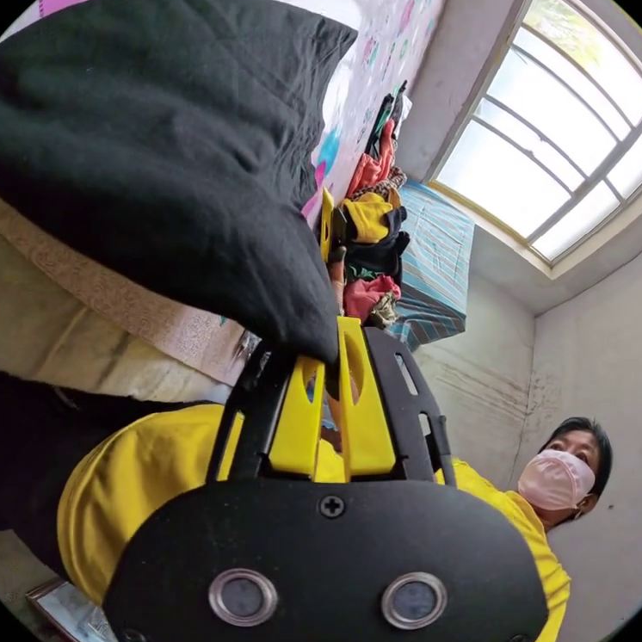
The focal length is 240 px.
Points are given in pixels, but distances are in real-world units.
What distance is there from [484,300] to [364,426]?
289.3 cm

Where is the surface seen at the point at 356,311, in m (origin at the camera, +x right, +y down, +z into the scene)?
(0.146, -0.041, 0.980)

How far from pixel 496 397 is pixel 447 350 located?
0.76 metres

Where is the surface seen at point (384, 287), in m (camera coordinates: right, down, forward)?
(0.278, -0.147, 1.036)

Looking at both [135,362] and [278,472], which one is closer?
[278,472]

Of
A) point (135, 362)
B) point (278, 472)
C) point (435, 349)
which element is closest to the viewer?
point (278, 472)

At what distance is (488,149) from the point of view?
4.240ft

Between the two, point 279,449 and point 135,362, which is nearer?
point 279,449

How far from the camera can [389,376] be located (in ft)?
0.29

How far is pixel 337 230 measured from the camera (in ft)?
2.45

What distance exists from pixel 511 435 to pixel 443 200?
2.42 m

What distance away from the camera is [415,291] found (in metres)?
1.51

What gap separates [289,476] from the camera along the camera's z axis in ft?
0.20

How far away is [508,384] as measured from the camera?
2.04 meters

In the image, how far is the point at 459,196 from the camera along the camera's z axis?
1781mm

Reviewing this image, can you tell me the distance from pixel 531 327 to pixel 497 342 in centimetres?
68.5

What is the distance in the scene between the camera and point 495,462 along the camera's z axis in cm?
175.6

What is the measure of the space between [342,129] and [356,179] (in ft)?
1.58

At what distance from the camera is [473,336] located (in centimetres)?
217.9

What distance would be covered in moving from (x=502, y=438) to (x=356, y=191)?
2574 millimetres

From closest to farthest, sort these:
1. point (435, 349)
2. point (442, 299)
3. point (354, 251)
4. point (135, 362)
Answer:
point (135, 362)
point (354, 251)
point (442, 299)
point (435, 349)

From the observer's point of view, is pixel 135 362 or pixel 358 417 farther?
pixel 135 362

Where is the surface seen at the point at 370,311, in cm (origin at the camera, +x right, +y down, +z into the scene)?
(20.3, -3.8, 97.5)
